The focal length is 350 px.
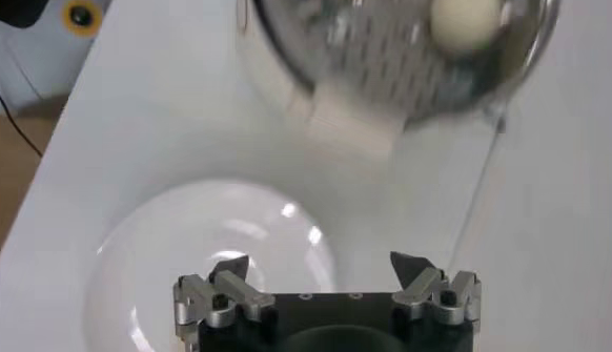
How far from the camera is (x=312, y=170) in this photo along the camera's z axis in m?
0.487

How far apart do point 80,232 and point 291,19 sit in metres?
0.337

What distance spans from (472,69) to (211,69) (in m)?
0.305

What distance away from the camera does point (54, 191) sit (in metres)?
0.391

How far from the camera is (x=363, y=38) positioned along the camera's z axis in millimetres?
347

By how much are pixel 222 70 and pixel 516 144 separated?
504 millimetres

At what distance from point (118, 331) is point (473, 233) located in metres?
0.538

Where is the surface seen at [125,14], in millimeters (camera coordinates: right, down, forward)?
(-212, -190, 407)

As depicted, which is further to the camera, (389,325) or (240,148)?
(240,148)

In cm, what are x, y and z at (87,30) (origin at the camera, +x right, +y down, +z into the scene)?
(-51.4, -34.1, 81.4)

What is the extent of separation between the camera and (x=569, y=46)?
627 millimetres

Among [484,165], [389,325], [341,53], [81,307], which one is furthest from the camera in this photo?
[484,165]

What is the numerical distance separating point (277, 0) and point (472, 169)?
426mm

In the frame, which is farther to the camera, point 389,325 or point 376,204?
point 376,204

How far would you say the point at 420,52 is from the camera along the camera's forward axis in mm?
367

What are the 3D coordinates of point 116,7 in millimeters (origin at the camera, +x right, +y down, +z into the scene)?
(-221, -196, 404)

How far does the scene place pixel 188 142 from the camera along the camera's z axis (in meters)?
0.435

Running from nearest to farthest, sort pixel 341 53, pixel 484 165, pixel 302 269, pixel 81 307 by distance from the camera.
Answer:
pixel 341 53, pixel 81 307, pixel 302 269, pixel 484 165

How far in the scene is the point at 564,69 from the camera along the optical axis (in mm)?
625

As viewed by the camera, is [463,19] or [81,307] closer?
[463,19]

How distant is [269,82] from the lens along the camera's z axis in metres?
0.463

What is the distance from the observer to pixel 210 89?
44.1 cm

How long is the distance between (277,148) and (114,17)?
0.246 meters
